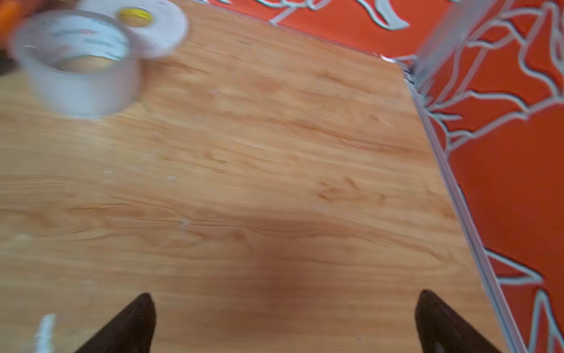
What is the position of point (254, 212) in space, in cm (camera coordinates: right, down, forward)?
(-2.6, 3.1, 25.5)

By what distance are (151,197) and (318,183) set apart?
0.537ft

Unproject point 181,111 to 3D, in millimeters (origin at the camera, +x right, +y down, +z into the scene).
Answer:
(-109, -67, 288)

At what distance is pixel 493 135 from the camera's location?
0.385m

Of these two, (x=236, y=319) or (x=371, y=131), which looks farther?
(x=371, y=131)

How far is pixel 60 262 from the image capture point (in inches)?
7.70

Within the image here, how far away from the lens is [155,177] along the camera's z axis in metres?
0.245

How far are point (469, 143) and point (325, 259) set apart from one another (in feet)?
1.092

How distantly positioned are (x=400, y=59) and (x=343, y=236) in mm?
408

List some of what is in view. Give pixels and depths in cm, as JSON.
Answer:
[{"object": "bare wooden table", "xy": [243, 169], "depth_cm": 27.5}]

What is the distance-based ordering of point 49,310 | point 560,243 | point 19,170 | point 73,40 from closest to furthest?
point 49,310, point 19,170, point 73,40, point 560,243

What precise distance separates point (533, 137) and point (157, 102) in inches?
18.25

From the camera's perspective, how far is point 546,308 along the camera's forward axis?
12.24 inches

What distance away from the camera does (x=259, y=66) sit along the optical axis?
0.365 m

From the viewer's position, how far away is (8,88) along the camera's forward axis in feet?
0.802

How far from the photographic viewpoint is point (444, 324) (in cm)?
8.3

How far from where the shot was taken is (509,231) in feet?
1.159

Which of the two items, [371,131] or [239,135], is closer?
[239,135]
